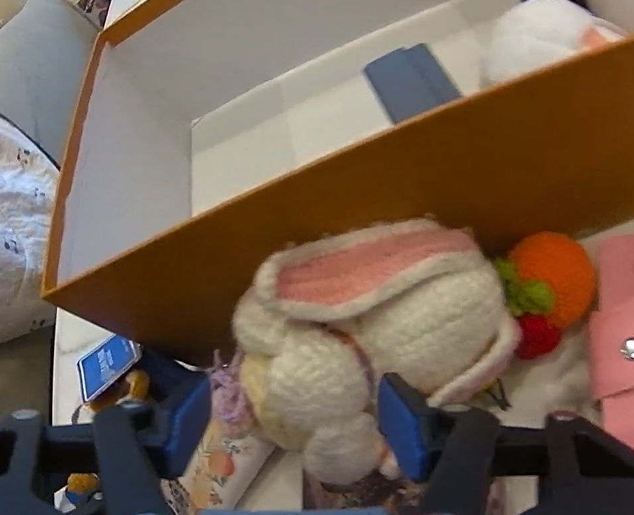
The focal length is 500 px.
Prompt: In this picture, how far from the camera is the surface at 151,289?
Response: Depth: 206 mm.

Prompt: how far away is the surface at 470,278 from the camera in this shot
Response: It's roughly 166 mm from the lens.

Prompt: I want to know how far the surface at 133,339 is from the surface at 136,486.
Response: Approximately 192 mm.

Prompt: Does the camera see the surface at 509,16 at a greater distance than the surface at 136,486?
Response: Yes

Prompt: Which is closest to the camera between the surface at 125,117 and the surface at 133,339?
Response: The surface at 133,339 is in front.

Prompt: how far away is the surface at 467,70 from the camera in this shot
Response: Looks like 297 mm.

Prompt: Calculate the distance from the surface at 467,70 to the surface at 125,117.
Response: approx 227 mm

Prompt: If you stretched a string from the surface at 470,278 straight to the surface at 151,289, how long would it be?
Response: Roughly 130 mm in a straight line.

